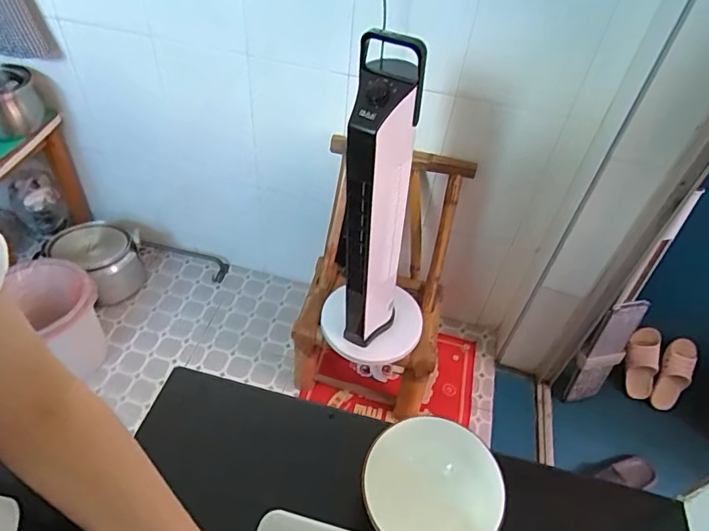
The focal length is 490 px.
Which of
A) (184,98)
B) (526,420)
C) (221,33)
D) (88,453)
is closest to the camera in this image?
(88,453)

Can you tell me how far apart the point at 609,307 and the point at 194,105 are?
1.20 m

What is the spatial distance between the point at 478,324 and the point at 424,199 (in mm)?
515

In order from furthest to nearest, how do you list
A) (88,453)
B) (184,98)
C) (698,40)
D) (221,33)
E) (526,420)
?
1. (526,420)
2. (184,98)
3. (221,33)
4. (698,40)
5. (88,453)

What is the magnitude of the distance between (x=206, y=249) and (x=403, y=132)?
40.46 inches

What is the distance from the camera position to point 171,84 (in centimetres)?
125.6

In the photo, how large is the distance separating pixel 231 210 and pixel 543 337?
101.9 cm

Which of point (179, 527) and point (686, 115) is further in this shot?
point (686, 115)

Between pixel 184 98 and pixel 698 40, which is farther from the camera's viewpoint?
pixel 184 98

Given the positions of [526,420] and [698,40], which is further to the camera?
[526,420]

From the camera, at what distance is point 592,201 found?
1210 millimetres

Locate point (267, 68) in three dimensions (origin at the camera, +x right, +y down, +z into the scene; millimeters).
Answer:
(-220, -499, 1242)

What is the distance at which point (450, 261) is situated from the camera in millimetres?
1540

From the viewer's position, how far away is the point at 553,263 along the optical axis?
1363 millimetres

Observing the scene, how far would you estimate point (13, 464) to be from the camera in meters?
0.34

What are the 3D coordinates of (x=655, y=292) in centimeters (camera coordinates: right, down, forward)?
(85.2, 7.7, 138.7)

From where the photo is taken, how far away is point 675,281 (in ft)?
4.52

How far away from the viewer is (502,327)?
5.098ft

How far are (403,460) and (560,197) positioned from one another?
0.98m

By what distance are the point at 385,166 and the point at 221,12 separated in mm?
557

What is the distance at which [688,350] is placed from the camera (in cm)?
141.5

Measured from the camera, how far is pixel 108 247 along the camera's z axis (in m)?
1.47

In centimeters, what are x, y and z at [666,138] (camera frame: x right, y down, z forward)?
(78.7, -32.1, 123.7)
